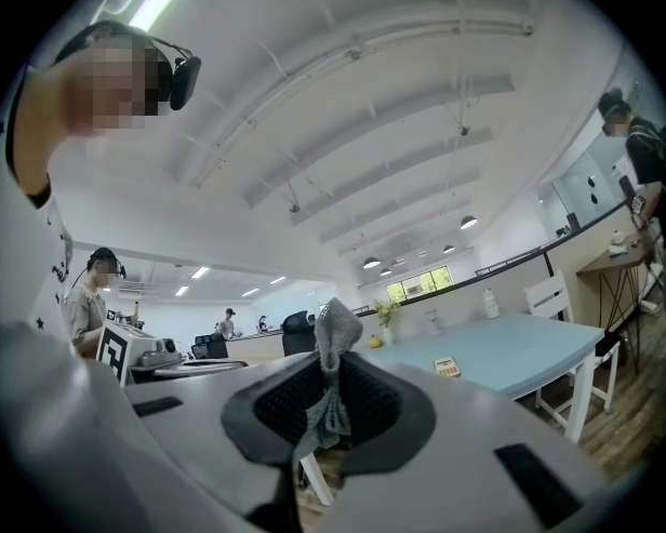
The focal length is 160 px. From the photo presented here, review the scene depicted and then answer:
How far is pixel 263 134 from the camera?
1.839 m

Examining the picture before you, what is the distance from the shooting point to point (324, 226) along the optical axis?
4.860 meters

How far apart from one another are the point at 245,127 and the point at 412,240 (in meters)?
5.634

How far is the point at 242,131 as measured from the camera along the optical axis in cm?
152.3

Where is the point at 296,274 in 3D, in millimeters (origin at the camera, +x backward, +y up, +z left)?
(-3873, -183, 873)

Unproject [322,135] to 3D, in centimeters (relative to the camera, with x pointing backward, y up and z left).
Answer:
(-223.2, 211.9, 17.3)

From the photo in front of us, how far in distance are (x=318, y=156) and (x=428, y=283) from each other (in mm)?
4992

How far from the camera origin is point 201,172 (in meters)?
1.796

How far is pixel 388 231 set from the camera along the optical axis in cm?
557.1

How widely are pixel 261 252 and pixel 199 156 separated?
6.373 feet

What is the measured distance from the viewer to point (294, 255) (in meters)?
3.959

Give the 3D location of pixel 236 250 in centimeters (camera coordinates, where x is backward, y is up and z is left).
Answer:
(-257.0, 28.1, 166.3)

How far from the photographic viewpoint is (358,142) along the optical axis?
2.493m

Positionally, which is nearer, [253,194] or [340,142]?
[340,142]

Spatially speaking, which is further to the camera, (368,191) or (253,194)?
(368,191)

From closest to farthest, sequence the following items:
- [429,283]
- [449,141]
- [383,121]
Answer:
[383,121] < [449,141] < [429,283]

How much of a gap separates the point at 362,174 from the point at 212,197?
306.0 centimetres

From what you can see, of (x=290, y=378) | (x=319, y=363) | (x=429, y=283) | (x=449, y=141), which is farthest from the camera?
(x=429, y=283)

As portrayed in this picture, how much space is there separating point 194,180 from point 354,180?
3117 mm

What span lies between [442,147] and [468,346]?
419.0cm

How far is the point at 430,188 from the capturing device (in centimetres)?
410.1

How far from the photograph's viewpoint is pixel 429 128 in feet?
7.535
